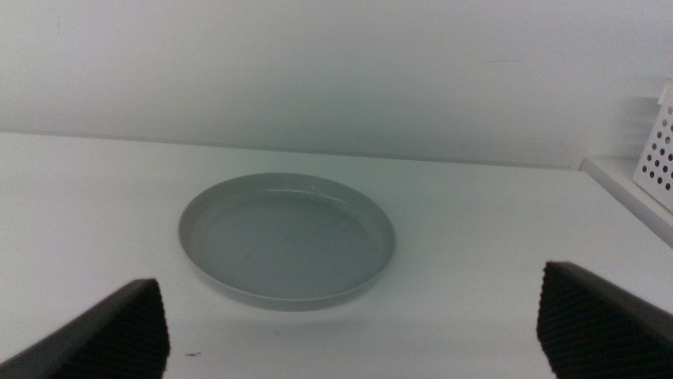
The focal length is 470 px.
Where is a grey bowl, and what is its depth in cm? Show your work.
Pixel: (286, 235)
Endpoints: (178, 233), (393, 249)
Apparent size = √((393 - 178)² + (249 - 233)²) = 216 px
Physical size ≈ 18.7 cm
Distance = focal length × physical size / apparent size = 470 × 18.7 / 216 = 40.7 cm
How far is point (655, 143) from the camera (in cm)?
56.2
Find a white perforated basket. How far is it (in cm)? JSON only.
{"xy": [653, 175], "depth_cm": 56.7}
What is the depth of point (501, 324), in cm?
37.1
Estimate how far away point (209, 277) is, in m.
0.354
